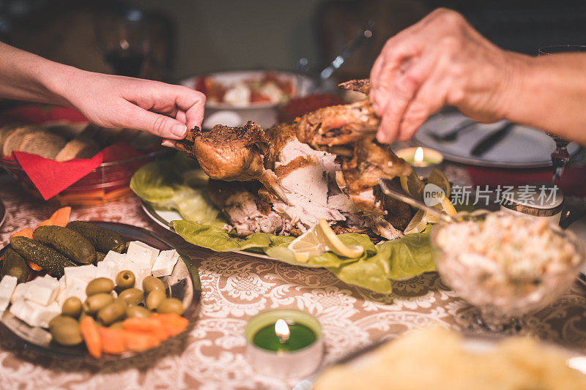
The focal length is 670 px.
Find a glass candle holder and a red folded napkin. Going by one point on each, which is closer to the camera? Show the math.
Glass candle holder: pixel (284, 343), depth: about 61.7 cm
Red folded napkin: pixel (67, 170), depth: about 82.4 cm
Depths: 61.7 < 82.4
Answer: glass candle holder
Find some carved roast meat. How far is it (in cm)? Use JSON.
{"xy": [305, 172], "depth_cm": 79.0}
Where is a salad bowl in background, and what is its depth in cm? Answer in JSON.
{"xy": [249, 101], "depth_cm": 117.5}
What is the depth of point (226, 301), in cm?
69.8
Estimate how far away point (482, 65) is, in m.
0.632
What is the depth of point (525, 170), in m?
0.953
